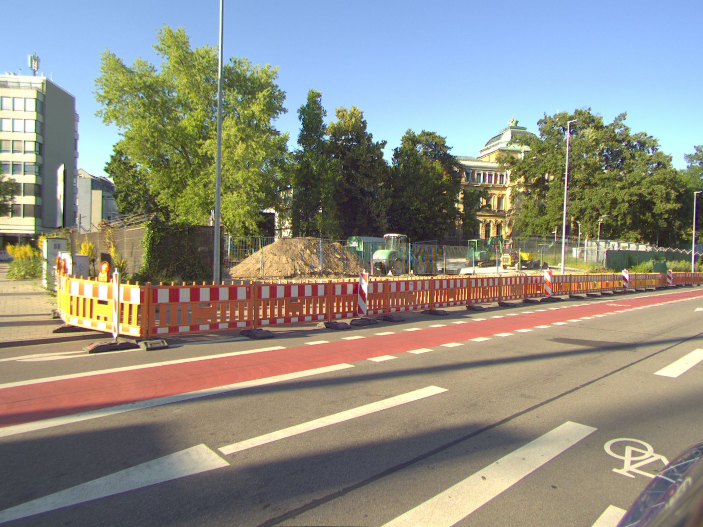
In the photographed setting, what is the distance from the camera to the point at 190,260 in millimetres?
13977

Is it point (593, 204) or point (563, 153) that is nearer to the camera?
point (593, 204)

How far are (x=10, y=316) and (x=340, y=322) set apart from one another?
24.6 ft

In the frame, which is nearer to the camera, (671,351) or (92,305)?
(671,351)

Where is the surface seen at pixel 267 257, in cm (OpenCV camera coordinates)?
(-429, -29, 2190)

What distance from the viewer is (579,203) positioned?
5883cm

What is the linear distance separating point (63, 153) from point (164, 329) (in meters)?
81.3

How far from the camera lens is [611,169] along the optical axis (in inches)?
2385

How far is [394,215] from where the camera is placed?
52499 mm

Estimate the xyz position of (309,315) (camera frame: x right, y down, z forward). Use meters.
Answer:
(-0.99, 1.17, 10.20)

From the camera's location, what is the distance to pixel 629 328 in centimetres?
1067

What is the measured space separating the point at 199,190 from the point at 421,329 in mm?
31695

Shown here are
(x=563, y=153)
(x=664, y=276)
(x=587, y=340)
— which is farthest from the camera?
(x=563, y=153)

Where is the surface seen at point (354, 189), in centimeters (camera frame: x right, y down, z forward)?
(32, -807, 4907)

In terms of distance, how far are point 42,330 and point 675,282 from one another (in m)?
39.4

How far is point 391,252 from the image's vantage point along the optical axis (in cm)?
2798

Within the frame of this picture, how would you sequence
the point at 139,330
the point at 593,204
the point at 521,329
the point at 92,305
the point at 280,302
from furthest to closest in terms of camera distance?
the point at 593,204
the point at 280,302
the point at 92,305
the point at 521,329
the point at 139,330

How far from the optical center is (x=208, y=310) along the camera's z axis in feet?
37.9

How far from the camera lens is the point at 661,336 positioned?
31.7ft

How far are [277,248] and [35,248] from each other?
1254 cm

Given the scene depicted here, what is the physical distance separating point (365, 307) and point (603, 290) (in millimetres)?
16617

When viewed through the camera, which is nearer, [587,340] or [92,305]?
[587,340]

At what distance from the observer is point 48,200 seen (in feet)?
223
